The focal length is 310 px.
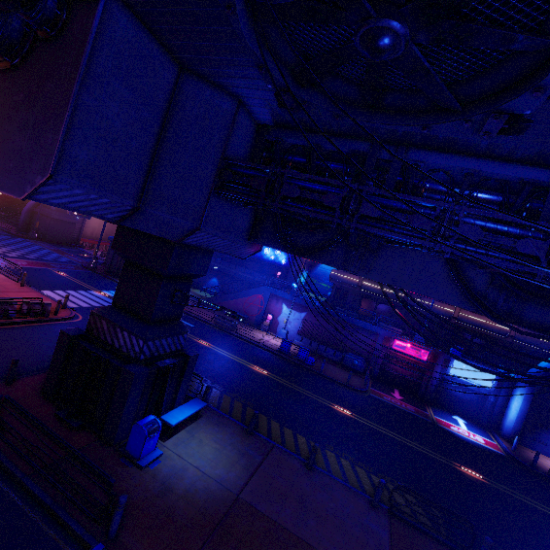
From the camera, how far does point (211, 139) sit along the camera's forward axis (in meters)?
10.2

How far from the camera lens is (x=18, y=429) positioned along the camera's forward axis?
9.94m

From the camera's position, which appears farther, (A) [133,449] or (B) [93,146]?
(A) [133,449]

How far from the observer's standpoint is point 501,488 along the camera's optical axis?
18040 millimetres

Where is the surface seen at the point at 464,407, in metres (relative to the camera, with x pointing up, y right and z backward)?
(-11.96, 17.04, -29.28)

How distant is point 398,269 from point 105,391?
38.7 feet

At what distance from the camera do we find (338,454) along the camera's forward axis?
51.2 feet

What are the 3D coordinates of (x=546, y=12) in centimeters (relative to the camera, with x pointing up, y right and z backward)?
(345, 355, -415)

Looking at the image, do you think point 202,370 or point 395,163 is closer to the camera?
point 395,163

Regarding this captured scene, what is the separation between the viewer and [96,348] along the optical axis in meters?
11.6

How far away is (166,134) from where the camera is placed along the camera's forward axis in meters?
9.63

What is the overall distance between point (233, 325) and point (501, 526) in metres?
21.6

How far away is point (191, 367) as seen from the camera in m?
14.1

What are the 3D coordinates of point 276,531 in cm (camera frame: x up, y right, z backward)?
(-785, 2, -978)

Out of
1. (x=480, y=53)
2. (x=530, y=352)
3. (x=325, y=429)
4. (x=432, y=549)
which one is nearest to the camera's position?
(x=480, y=53)

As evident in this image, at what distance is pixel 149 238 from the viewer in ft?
37.6

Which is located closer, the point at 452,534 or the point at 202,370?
the point at 452,534

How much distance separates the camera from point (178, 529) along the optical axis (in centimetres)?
867

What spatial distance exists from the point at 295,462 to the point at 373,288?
2601 cm

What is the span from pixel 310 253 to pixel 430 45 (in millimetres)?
7957

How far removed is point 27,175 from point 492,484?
82.8 ft

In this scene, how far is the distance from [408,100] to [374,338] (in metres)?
27.7

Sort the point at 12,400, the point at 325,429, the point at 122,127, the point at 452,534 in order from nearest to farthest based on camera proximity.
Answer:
the point at 122,127
the point at 12,400
the point at 452,534
the point at 325,429
